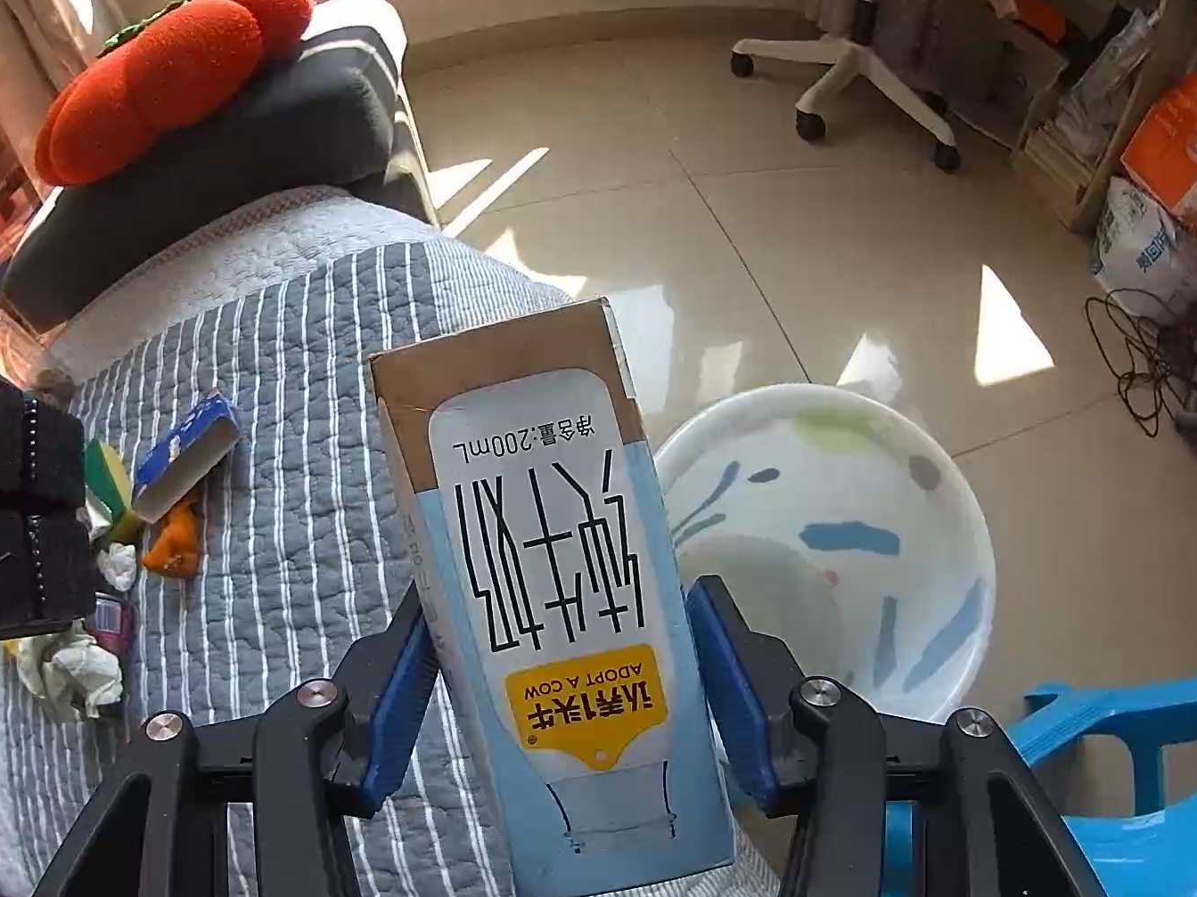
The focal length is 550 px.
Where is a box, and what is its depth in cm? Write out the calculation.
Position in the image: (513, 438)
Endpoints: (433, 637), (678, 578)
Span in the image = sqrt((678 - 433)^2 + (637 - 578)^2) = 252 px
Actual span: about 4.5 cm
Depth = focal length * actual span / span in the image = 550 * 4.5 / 252 = 9.8 cm
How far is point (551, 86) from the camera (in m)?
1.051
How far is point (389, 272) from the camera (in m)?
0.378
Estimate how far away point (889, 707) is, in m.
0.226
